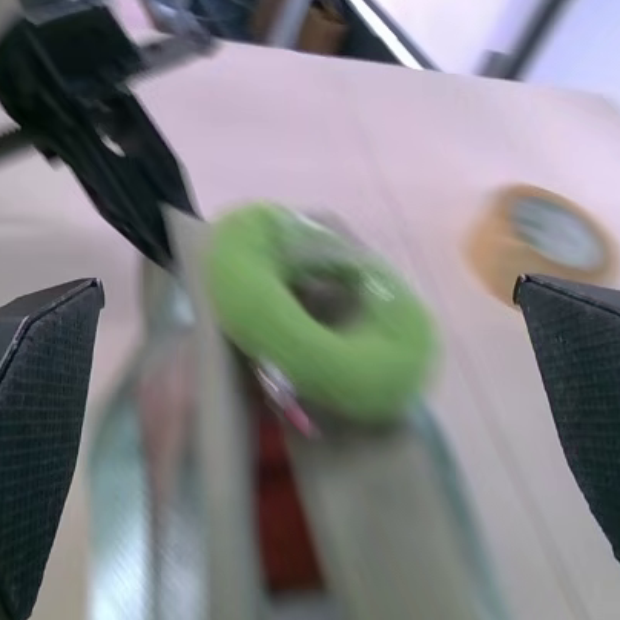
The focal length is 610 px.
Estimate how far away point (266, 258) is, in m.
0.18
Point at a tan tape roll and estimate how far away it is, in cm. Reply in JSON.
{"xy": [530, 232], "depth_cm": 46.9}
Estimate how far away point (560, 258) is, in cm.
44.5
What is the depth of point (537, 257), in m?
0.44
